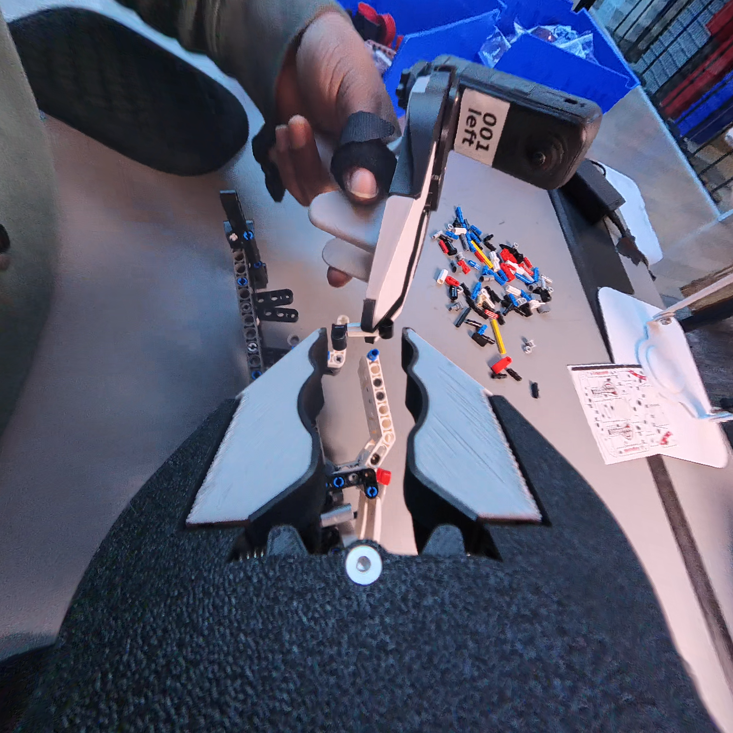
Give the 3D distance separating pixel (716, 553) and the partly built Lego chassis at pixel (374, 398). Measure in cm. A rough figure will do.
approx. 43 centimeters
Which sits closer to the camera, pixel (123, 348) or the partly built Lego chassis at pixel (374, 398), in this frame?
the partly built Lego chassis at pixel (374, 398)
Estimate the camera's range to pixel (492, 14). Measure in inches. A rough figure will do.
approx. 16 inches
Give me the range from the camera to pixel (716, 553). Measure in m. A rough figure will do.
approx. 0.33 meters
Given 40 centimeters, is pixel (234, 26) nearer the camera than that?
yes
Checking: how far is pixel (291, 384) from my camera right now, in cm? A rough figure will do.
approx. 10 centimeters
